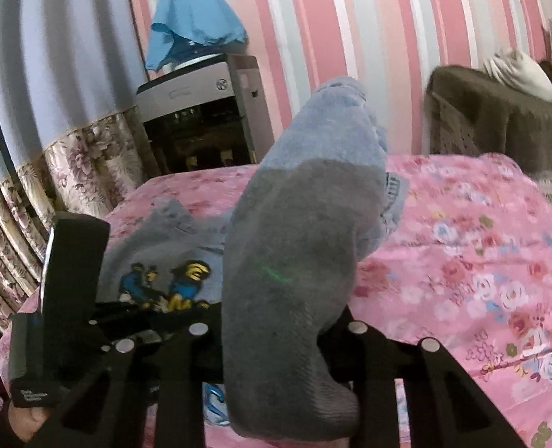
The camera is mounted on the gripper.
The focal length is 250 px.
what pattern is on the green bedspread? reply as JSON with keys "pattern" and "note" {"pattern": "floral", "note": "the bedspread is pink, not green"}
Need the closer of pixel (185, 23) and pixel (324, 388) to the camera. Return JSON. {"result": "pixel (324, 388)"}
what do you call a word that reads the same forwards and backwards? a palindrome
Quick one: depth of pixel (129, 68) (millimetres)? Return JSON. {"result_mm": 769}
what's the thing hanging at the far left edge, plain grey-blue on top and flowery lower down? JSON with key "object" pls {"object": "curtain"}
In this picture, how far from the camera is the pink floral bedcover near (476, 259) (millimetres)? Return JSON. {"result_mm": 217}
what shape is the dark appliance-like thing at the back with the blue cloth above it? It's boxy, roughly a rectangular block.
